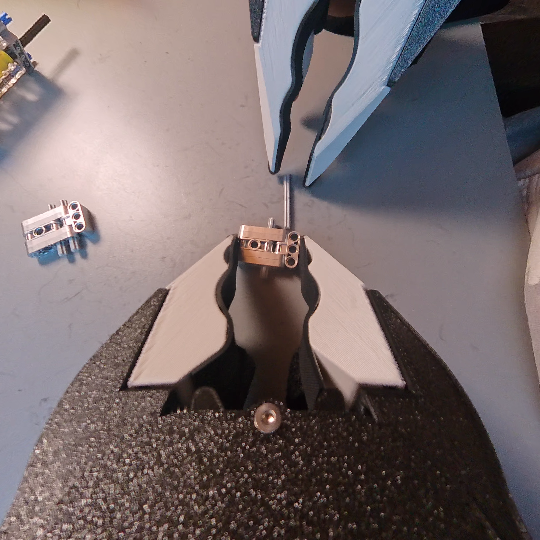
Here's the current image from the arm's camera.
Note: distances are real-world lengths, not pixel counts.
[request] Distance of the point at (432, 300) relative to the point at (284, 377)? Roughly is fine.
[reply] distance from the point at (284, 377) to the point at (432, 300) is roughly 10 centimetres
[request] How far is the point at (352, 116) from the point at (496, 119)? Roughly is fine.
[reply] The point at (352, 116) and the point at (496, 119) are 14 centimetres apart.
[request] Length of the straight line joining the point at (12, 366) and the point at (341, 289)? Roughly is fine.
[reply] As the crow flies, the point at (12, 366) to the point at (341, 289) is 19 centimetres.
